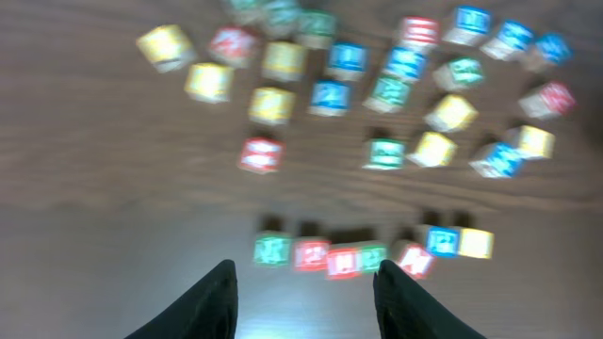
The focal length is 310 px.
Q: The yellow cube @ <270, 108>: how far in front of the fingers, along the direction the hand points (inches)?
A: about 9.9 in
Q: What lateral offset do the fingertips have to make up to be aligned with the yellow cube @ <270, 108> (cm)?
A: left by 3.5 cm
